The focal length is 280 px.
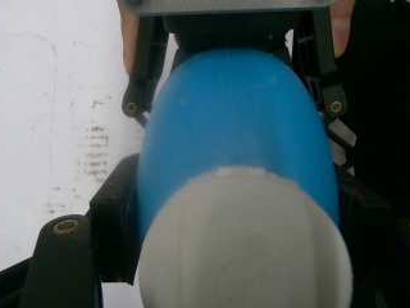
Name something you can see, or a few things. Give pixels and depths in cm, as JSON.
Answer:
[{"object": "white cap", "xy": [245, 240], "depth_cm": 5.3}]

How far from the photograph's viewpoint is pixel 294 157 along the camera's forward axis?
62 millimetres

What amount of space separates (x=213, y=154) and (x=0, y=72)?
418 mm

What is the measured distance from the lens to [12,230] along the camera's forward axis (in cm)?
36.1

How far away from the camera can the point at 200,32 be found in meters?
0.111

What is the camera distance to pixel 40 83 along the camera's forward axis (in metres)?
0.355

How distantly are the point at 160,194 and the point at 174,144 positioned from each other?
0.041 ft

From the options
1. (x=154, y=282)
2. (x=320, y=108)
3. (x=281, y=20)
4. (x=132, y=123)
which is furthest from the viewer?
(x=132, y=123)

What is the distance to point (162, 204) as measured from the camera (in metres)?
0.066

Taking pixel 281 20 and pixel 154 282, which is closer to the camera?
pixel 154 282

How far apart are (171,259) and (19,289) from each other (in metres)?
0.038

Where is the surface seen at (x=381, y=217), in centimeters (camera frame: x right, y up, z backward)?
(4.4, -1.6, -7.0)

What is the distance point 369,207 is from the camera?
0.227 feet

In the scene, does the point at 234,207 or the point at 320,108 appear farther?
the point at 320,108

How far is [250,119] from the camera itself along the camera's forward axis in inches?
2.45

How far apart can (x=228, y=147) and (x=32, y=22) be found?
41.2 centimetres

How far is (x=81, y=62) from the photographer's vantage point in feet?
1.159

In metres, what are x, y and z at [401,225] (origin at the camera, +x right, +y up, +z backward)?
(0.047, -0.017, -0.067)
